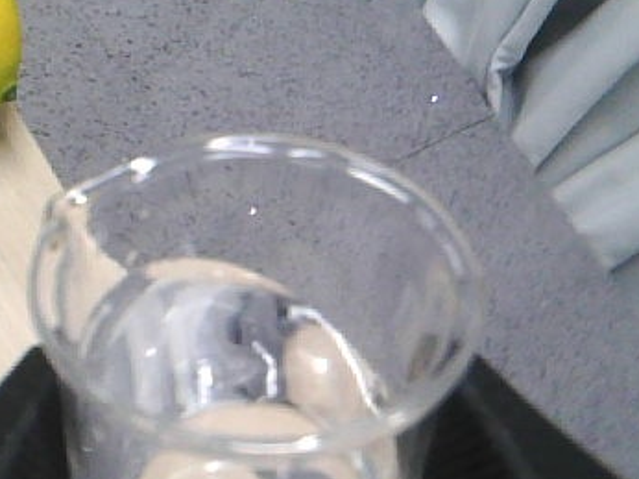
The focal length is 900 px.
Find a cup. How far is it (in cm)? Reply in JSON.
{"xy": [257, 306], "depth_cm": 12.1}
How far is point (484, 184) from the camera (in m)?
0.529
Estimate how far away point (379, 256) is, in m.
0.109
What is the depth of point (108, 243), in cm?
11.6
